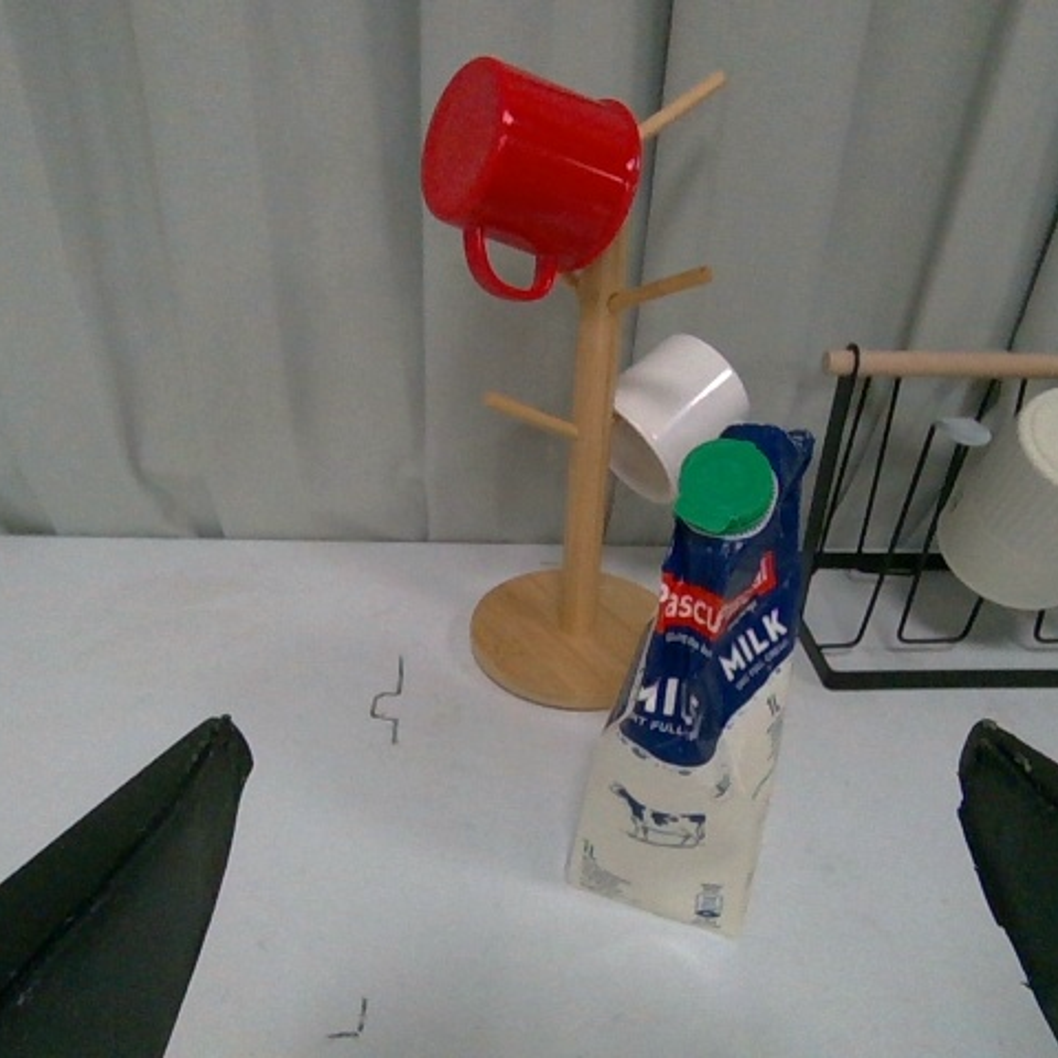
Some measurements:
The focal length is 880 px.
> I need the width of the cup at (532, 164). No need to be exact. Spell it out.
four inches
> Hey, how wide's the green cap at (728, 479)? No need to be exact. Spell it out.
one inch
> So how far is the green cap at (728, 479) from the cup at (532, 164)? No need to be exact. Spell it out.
six inches
